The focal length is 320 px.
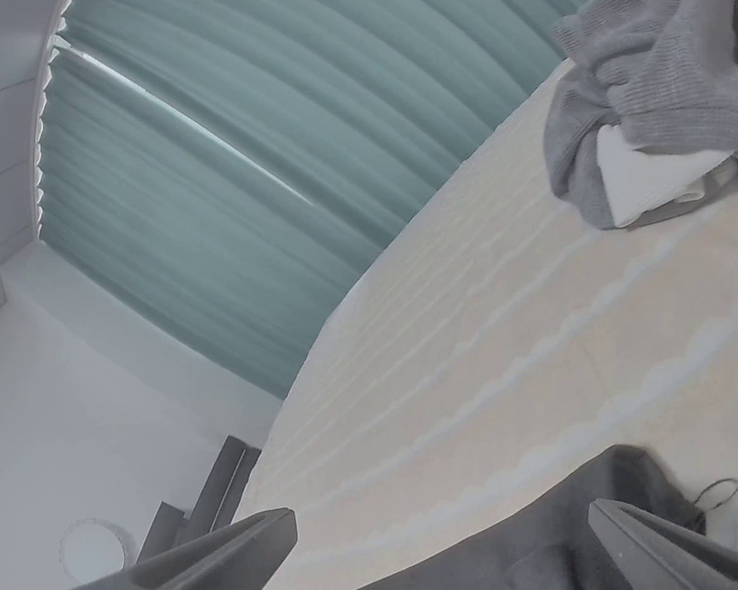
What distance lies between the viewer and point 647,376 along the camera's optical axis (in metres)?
0.119

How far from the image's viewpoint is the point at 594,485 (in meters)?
0.102

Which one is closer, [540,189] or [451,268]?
[540,189]

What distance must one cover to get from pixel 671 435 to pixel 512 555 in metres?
0.098

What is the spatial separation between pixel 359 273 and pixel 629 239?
5.277ft

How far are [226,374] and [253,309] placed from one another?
2.488 feet

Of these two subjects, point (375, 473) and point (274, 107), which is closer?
point (375, 473)

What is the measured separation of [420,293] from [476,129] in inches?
41.01

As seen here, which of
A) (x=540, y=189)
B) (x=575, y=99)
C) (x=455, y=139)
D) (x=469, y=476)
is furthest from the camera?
(x=455, y=139)

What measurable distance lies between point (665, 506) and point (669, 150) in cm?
19.2

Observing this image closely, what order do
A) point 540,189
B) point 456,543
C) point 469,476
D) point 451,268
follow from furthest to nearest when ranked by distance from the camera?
1. point 451,268
2. point 540,189
3. point 469,476
4. point 456,543

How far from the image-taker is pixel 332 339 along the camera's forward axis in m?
1.072

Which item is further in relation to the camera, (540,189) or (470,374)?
(540,189)

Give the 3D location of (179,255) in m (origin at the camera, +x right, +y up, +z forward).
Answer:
(-1.187, 0.270, 1.952)

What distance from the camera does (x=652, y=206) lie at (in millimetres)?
157

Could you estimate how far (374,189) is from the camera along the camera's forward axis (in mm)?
1499

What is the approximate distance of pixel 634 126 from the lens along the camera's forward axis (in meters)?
0.147

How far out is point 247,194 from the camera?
1661 millimetres

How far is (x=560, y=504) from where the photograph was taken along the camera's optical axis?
0.110 metres

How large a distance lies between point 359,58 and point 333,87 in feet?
0.523

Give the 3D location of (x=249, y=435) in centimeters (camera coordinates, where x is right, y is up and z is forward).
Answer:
(-94.5, -102.6, 229.6)

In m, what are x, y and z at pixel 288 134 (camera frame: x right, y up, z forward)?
(-0.380, 0.733, 1.443)

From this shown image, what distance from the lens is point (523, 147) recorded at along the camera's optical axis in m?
0.547
